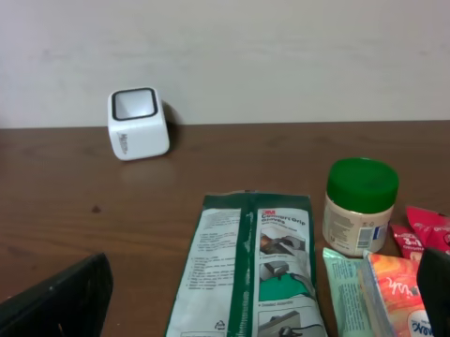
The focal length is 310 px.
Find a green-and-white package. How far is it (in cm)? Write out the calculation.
Position in the image: (342, 266)
Opposite edges: (331, 295), (361, 290)
Size in pixels = √((361 - 331)² + (295 - 290)²) = 30 px
Real size ≈ 2.5 cm
Distance = focal length × real size / size in pixels = 310 × 2.5 / 30 = 25.8 cm
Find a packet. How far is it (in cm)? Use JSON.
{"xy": [247, 293], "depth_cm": 26.4}
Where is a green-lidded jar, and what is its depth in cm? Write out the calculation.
Position in the image: (363, 179)
Opposite edges: (325, 200), (391, 213)
Size in pixels = √((391 - 325)² + (213 - 200)²) = 67 px
Real size ≈ 6.1 cm
Distance = focal length × real size / size in pixels = 310 × 6.1 / 67 = 28.2 cm
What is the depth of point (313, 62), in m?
0.558
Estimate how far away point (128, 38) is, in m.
0.544
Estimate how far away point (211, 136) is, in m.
0.578
